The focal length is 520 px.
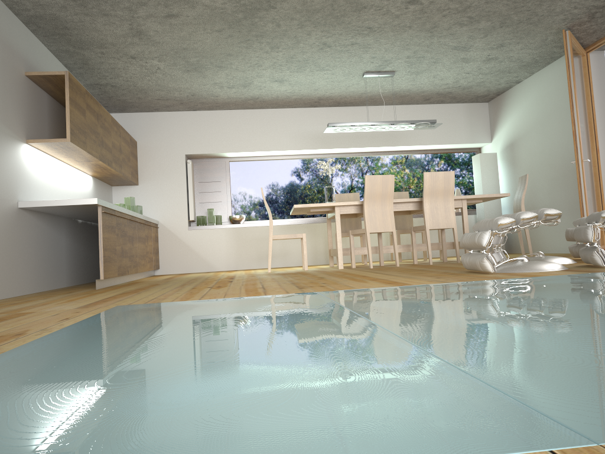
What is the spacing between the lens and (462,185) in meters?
8.81

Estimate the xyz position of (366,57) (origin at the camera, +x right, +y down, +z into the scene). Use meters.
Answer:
(0.75, -1.81, 6.14)

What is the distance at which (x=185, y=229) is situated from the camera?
308 inches

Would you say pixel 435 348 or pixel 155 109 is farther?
pixel 155 109

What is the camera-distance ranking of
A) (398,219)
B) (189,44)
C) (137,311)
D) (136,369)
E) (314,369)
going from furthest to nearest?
(398,219)
(189,44)
(137,311)
(136,369)
(314,369)

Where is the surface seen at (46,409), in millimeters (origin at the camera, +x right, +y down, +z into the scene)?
(-438, 339, 897)

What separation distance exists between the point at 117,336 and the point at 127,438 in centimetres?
106

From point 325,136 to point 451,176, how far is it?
2814 millimetres

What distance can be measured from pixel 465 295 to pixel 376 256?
19.0 ft

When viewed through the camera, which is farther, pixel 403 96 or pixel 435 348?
pixel 403 96

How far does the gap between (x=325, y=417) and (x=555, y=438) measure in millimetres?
304

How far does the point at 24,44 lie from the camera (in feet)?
15.7

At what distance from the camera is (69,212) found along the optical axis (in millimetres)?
5146

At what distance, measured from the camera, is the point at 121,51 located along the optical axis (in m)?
5.54

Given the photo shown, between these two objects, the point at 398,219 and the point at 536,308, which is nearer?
the point at 536,308

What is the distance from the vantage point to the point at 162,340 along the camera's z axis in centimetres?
156

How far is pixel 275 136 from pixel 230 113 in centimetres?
77

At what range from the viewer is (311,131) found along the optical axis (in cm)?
816

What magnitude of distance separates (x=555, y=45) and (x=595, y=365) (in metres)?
6.12

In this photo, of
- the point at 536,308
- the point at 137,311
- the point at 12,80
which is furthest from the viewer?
the point at 12,80

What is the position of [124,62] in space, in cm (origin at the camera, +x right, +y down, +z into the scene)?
(-198, -166, 585)

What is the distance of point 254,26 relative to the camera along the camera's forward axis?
5136 mm

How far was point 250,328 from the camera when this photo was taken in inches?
66.9
